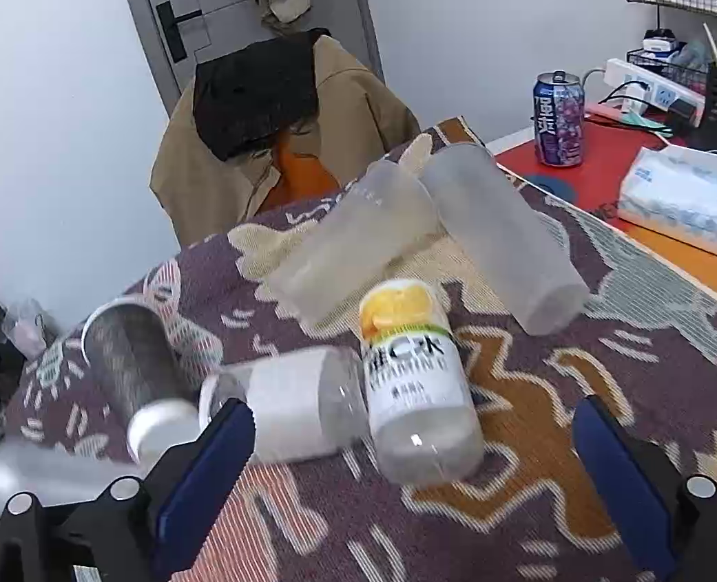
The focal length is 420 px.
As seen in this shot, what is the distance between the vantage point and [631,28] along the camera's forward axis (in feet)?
2.081

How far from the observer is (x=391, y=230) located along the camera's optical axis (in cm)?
37.0

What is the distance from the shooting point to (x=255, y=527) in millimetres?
244

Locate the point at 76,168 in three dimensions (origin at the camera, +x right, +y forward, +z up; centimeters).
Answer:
(-105.7, 126.6, 43.9)

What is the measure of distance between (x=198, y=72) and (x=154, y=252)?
38.32 inches

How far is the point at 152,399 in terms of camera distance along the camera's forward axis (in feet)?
0.883

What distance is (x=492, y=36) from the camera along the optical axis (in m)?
1.021

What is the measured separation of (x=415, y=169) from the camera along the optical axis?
17.89 inches

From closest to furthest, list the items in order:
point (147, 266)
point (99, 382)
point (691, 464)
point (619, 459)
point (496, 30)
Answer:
point (619, 459) < point (691, 464) < point (99, 382) < point (496, 30) < point (147, 266)

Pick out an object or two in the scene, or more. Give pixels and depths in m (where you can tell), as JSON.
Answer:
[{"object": "white-labelled clear bottle", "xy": [288, 413]}, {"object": "jacket", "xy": [274, 134], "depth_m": 0.847}, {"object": "yellow-capped vitamin bottle", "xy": [415, 389], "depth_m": 0.224}, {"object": "dark cup", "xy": [133, 364], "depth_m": 0.289}, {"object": "tall frosted cup", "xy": [505, 241], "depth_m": 0.303}, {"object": "clear cup", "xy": [47, 475]}]

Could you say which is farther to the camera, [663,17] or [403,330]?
[663,17]

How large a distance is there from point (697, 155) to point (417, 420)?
35.0 cm

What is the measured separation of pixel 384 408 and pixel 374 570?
0.329 feet

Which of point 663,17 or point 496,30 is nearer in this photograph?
point 663,17

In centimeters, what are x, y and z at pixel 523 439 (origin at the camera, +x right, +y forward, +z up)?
(10.3, 24.4, -9.6)

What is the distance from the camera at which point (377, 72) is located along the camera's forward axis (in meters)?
1.637

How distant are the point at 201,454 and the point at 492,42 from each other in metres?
1.285

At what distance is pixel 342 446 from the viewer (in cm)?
26.7
